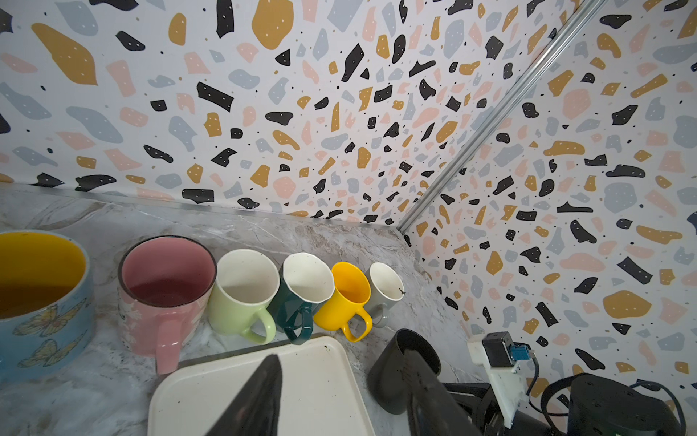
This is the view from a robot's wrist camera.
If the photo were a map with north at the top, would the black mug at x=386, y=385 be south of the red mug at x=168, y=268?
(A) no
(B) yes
(B)
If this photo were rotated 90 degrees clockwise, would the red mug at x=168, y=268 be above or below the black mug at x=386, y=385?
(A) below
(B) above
(B)
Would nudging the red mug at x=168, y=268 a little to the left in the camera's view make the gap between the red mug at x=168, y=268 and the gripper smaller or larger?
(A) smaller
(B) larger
(B)
